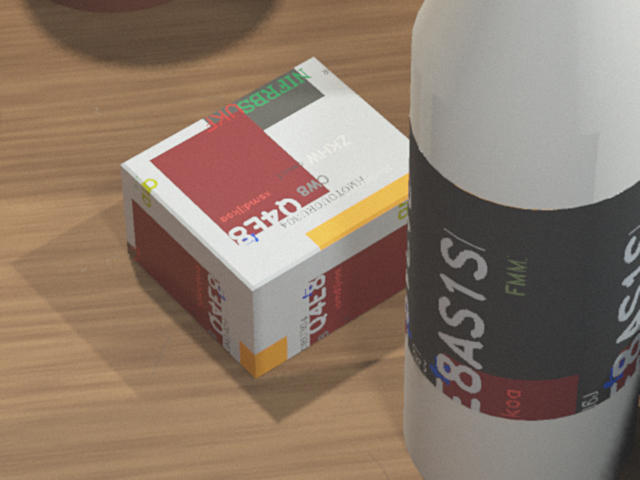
The spot at (214, 193) appears at a camera distance of 772 mm.
With the spot at (574, 233) set to zero depth, the spot at (92, 226) sits at 147 mm.
The box near (274, 215) and the spot at (544, 35) sit about 152 mm from each other.
The spot at (92, 226) and the spot at (165, 272) sit about 34 mm from each other.
Between the spot at (544, 35) and the box near (274, 215), the more distant from the lens is the box near (274, 215).
